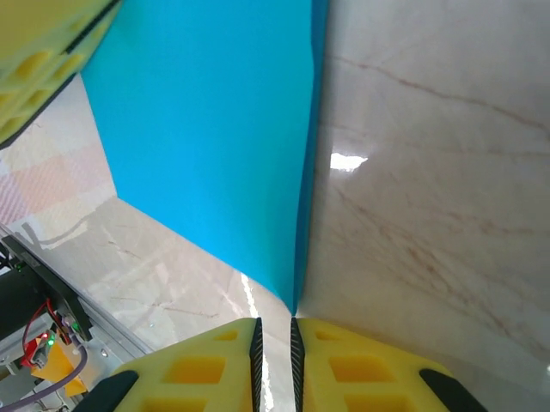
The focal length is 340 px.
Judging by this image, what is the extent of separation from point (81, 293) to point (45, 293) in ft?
0.323

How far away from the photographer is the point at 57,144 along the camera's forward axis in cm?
16.3

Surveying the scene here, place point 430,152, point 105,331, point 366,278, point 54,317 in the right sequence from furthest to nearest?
1. point 54,317
2. point 105,331
3. point 366,278
4. point 430,152

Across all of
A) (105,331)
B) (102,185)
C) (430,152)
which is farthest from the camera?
(105,331)

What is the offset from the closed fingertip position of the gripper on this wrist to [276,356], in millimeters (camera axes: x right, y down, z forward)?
(0, 18, 27)

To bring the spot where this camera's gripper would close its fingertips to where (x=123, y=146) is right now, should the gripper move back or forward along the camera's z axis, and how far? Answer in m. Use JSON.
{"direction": "forward", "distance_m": 0.025}

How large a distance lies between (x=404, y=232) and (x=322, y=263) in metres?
0.024

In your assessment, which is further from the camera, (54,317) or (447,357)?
(54,317)

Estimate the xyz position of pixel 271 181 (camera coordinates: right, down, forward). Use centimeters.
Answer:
(0.0, -0.6, 7.7)

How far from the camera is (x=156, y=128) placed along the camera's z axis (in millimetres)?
98

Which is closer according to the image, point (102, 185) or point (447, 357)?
point (447, 357)

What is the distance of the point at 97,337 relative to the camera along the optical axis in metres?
0.352

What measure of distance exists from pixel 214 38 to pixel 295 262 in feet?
0.177

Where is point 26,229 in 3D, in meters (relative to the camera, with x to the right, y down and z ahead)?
(-0.244, 0.022, 0.334)

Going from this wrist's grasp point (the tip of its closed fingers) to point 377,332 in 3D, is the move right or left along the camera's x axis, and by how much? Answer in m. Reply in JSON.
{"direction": "right", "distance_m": 0.024}

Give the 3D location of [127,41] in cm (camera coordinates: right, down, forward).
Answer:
(-3.7, -4.3, 8.7)

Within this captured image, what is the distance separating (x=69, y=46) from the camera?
0.079 metres

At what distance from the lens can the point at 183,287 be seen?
0.476 ft

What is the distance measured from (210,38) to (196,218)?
5.6 cm

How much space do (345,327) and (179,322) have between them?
10.8 cm

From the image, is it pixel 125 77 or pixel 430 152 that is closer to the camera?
pixel 430 152

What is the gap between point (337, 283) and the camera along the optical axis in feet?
0.269

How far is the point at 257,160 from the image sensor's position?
7.7 centimetres

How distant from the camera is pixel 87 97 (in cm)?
11.9

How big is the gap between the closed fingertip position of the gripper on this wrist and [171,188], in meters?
0.056

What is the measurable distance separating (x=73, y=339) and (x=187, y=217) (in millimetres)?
384

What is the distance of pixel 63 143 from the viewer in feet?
0.515
